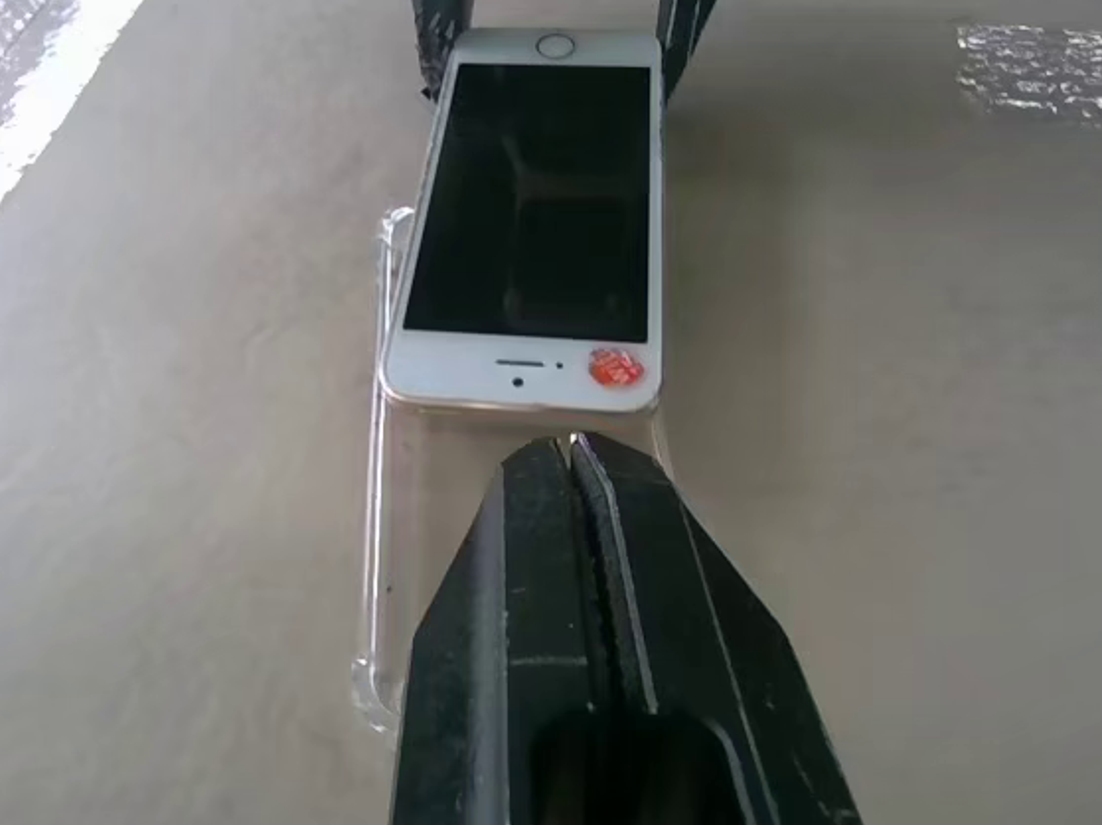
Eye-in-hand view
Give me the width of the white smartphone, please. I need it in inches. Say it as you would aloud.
Two inches
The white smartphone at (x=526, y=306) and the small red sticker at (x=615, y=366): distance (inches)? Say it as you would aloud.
One inch
